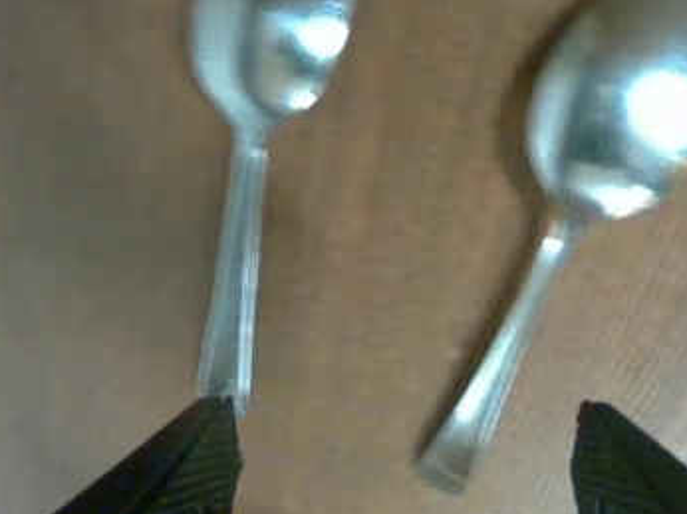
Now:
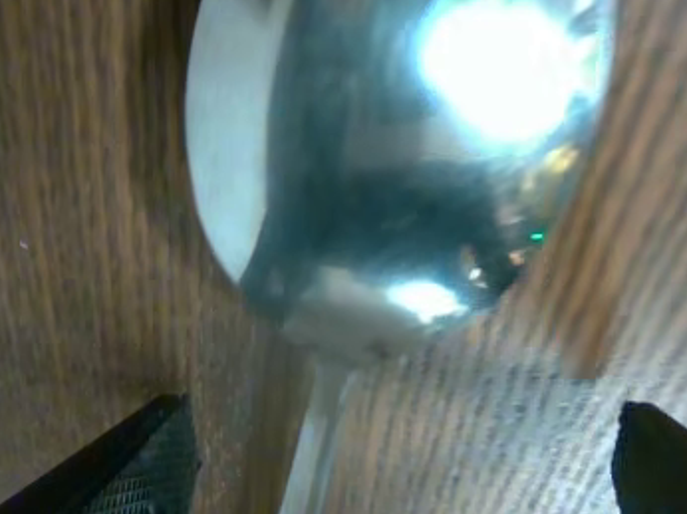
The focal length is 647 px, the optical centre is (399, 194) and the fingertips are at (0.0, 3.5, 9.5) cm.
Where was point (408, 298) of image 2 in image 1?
[605, 198]
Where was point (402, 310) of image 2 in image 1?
[607, 205]
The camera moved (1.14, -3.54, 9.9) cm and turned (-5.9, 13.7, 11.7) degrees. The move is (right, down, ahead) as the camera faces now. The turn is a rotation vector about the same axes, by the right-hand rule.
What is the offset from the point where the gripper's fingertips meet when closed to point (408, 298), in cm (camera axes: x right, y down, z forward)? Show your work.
In image 1: (605, 198)
Lens distortion: small
With the camera's turn undone = (605, 198) rotated by (5.9, -13.7, -11.7) degrees = (436, 108)
Parallax in y = 108 - 298 = -190 px
Pixels from centre = 108 - 194 = -86 px
Depth = (focal length × move down - pixels from centre × move ahead) / parallax = (647 × (-3.54) - (-86) × 9.9) / (-190) = (-2290.38 - (-851.4)) / (-190) = -1438.98 / (-190) = 7.6 cm
Right of the camera = (x - centre x) × depth / focal length = (408 - 399) × 7.6 / 647 = 0.1 cm
Down from the camera = (y - centre y) × depth / focal length = (298 - 194) × 7.6 / 647 = 1.2 cm
From the fingertips = (right, down, depth) - fingertips = (0.1, 1.2, 7.6) - (0.0, 3.5, 9.5) = (0.1, -2.3, -1.9) cm
Would closing now pinch that exact spot? no
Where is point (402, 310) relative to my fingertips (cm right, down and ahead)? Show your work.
In image 1: (607, 205)
Lens distortion: small
With the camera's turn undone = (607, 205) rotated by (5.9, -13.7, -11.7) degrees = (439, 114)
Parallax in y = 114 - 310 = -196 px
Pixels from centre = 114 - 194 = -80 px
Depth = (focal length × move down - pixels from centre × move ahead) / parallax = (647 × (-3.54) - (-80) × 9.9) / (-196) = (-2290.38 - (-792)) / (-196) = -1498.38 / (-196) = 7.6 cm
Right of the camera = (x - centre x) × depth / focal length = (402 - 399) × 7.6 / 647 = 0.0 cm
Down from the camera = (y - centre y) × depth / focal length = (310 - 194) × 7.6 / 647 = 1.4 cm
From the fingertips = (right, down, depth) - fingertips = (0.0, 1.4, 7.6) - (0.0, 3.5, 9.5) = (0.0, -2.1, -1.9) cm
Would closing now pinch that exact spot? no
